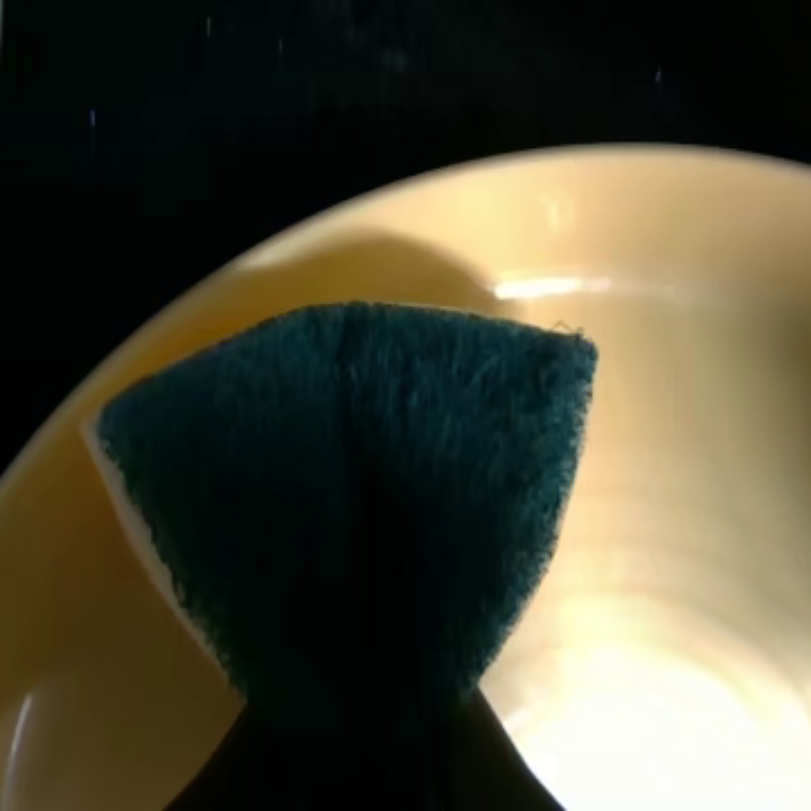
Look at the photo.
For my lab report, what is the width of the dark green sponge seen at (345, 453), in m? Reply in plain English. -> From the image, the width of the dark green sponge seen at (345, 453) is estimated at 0.046 m.
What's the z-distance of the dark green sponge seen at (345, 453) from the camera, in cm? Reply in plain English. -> The dark green sponge seen at (345, 453) sits 7.8 cm from the camera.
